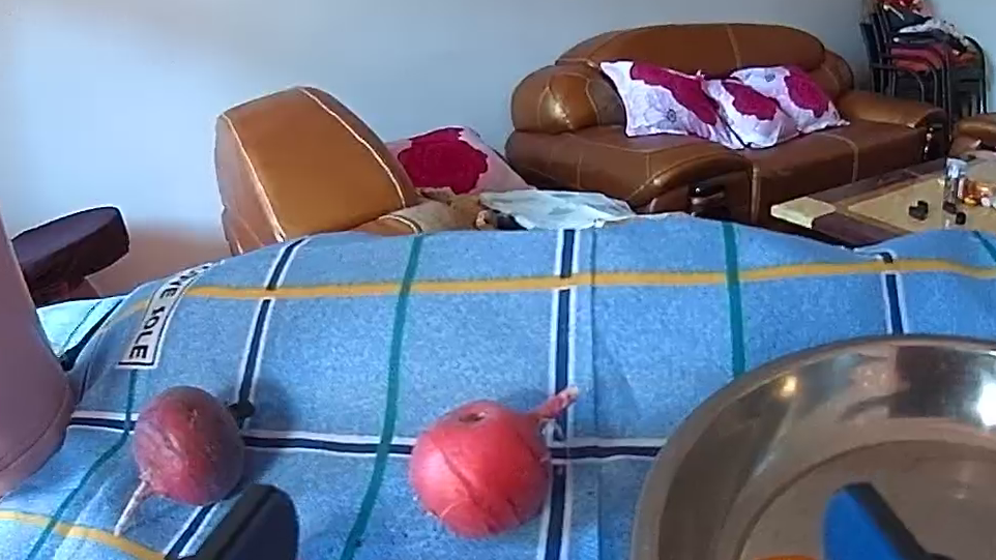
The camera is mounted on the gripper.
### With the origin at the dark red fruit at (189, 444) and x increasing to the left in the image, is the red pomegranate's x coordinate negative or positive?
negative

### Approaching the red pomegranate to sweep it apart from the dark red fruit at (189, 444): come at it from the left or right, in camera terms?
left

